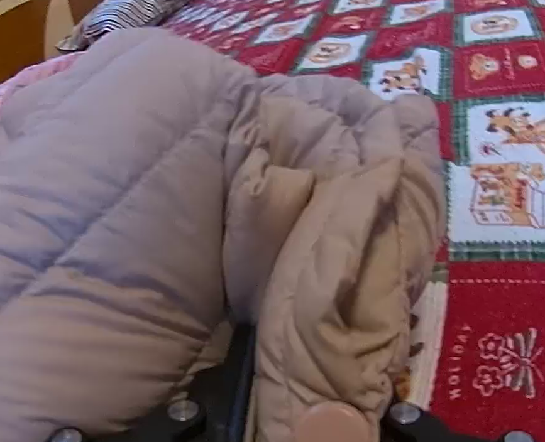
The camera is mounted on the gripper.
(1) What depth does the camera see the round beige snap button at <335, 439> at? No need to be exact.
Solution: roughly 7 cm
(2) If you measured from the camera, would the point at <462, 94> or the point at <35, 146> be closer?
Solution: the point at <35, 146>
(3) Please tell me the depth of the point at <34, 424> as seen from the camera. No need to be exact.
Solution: roughly 7 cm
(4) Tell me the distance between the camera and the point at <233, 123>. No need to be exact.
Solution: roughly 12 cm
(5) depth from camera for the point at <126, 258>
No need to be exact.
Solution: roughly 9 cm
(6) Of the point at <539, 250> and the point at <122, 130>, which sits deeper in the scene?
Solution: the point at <539, 250>
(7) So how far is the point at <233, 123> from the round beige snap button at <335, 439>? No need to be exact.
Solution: roughly 9 cm
